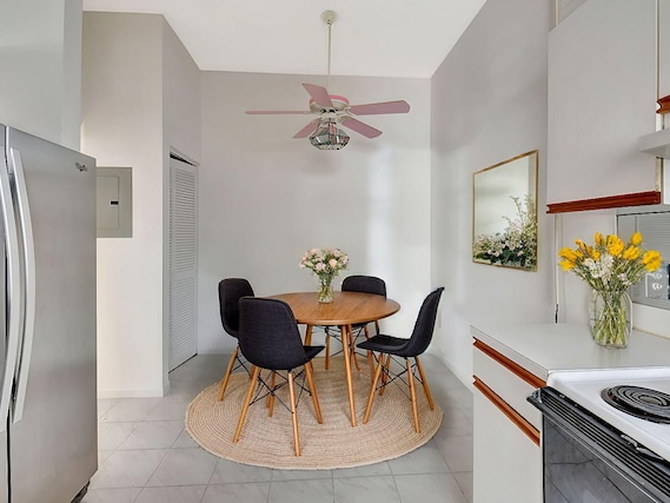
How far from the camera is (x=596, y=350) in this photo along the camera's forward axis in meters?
1.31

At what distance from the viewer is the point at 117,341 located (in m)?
3.07

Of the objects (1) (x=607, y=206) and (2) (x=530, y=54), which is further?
(2) (x=530, y=54)

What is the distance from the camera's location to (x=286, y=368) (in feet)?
7.34

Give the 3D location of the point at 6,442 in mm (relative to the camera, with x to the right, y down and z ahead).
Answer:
(-1137, 661, 1294)

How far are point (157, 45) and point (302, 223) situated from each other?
2.12 m

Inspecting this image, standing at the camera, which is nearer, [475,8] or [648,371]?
[648,371]

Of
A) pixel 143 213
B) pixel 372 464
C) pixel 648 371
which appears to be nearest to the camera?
pixel 648 371

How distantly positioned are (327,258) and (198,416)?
1.52m

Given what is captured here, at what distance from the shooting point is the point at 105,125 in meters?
3.03

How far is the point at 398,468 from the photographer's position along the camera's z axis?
2.10 metres

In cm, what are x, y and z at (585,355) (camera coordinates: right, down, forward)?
(87, 36, 126)

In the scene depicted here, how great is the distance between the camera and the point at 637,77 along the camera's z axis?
1.16 metres

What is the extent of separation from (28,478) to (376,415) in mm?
1960

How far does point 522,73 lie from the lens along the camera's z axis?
2.34m

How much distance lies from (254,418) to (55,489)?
127 centimetres

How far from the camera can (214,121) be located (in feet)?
13.7

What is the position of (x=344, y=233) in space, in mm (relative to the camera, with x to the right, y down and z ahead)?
(113, -205, 4276)

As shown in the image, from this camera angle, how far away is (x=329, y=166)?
4.27 meters

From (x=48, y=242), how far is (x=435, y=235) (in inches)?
140

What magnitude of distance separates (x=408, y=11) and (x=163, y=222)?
105 inches

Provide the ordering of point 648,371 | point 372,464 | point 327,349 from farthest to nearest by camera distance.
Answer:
point 327,349
point 372,464
point 648,371
